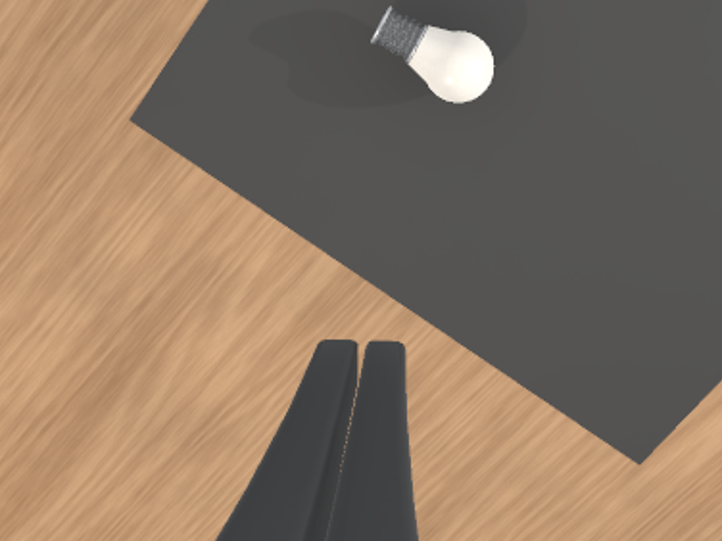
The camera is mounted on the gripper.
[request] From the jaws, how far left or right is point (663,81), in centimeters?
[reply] right: 9.9
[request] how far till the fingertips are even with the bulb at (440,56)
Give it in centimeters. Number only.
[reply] 22.2
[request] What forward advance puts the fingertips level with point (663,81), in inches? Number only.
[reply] 9.7
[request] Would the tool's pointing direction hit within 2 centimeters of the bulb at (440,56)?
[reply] Yep.
